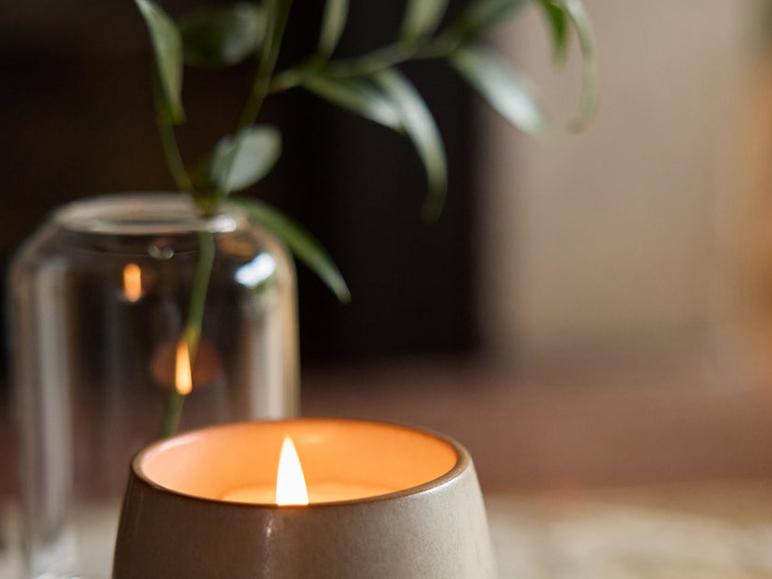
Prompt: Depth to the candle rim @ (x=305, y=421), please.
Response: I'd say 0.575 meters.

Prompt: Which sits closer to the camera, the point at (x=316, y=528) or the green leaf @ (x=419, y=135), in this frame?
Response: That would be the point at (x=316, y=528).

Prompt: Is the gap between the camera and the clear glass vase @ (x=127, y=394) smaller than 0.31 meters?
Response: nope

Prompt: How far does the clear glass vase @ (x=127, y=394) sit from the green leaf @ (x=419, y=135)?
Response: The distance is about 0.109 meters.

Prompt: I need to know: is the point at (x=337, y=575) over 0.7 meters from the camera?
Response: nope

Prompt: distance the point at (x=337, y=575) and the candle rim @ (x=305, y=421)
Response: 0.076 meters or so.

